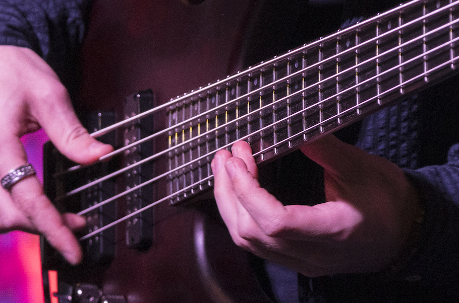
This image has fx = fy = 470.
Under 7 inches from the camera, the fret wire at pixel x=274, y=107? (yes/no)
Answer:
no
I'd like the distance from the camera to the spot at pixel x=94, y=239. (Unit: inches) A rough figure will do. Tell me briefly.
Answer:
Estimated at 15 inches.
Compute the depth of the spot at pixel x=390, y=243 in camera coordinates. (Unit: inches) A rough figure will do. Tell me briefly.
Answer:
The camera is 13 inches from the spot at pixel x=390, y=243.
Check: the spot at pixel x=291, y=163 nearer than 20 inches to camera? (yes/no)
Answer:
yes
Looking at this photo, what's the depth of the spot at pixel x=38, y=135 (inches)? A rough figure will do. Tell me briefly.
Answer:
Its depth is about 16 inches.
How far apart are the fret wire at pixel x=274, y=107 and the spot at pixel x=94, y=239 in real space, point to point (inches)? A rough figure will do. Tell me briefly.
Answer:
Best guess: 7 inches.
How much is the distance from the spot at pixel x=291, y=163 to the spot at pixel x=38, y=135 (inches)? A rough figure will do. Tell me briefly.
Answer:
Approximately 8 inches.
